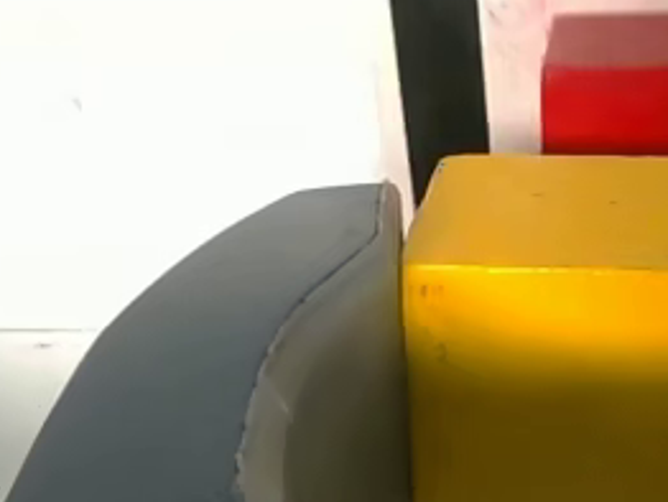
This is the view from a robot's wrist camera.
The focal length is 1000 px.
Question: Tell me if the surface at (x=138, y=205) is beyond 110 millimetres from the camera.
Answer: yes

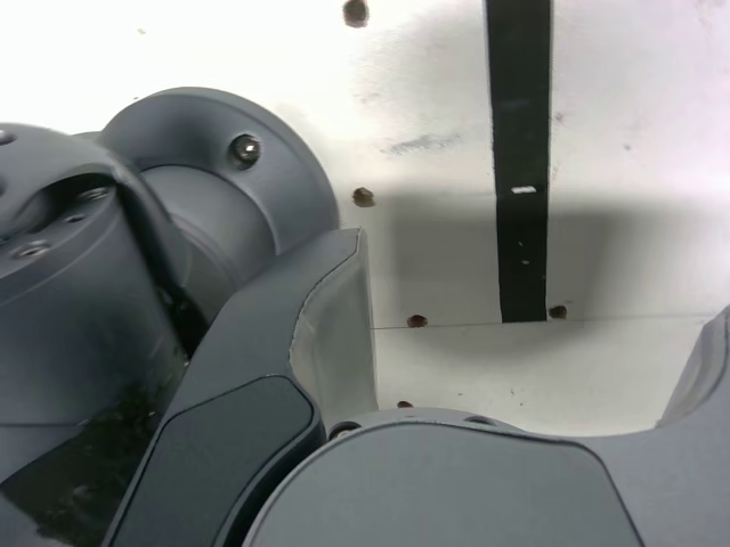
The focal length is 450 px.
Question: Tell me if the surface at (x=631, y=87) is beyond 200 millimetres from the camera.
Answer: no

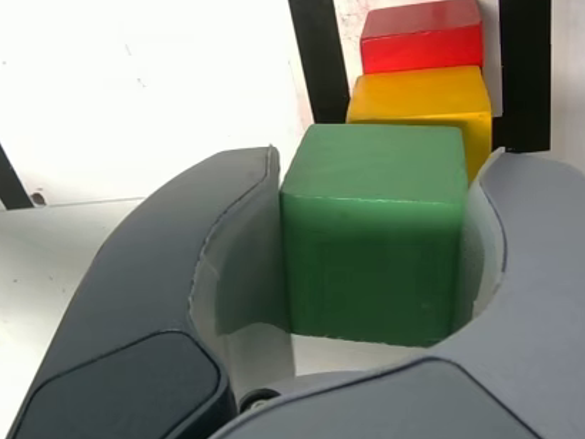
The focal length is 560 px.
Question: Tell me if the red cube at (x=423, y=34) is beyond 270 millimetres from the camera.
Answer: no

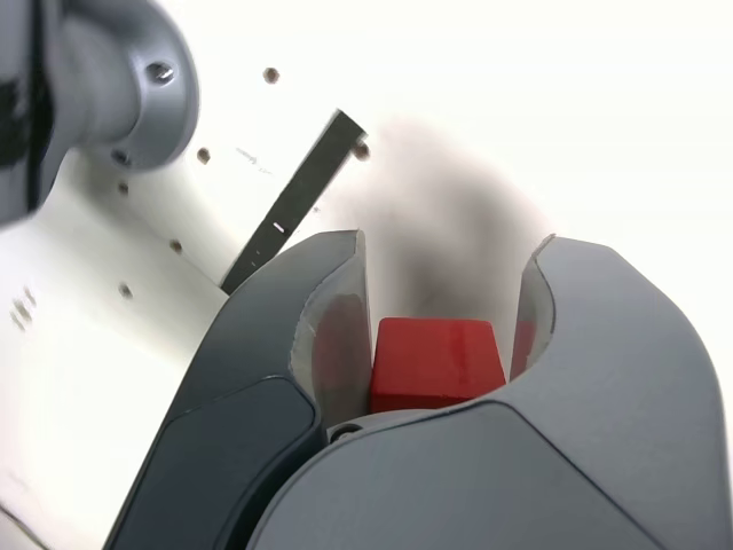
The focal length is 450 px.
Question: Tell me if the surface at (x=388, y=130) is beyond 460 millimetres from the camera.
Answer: no

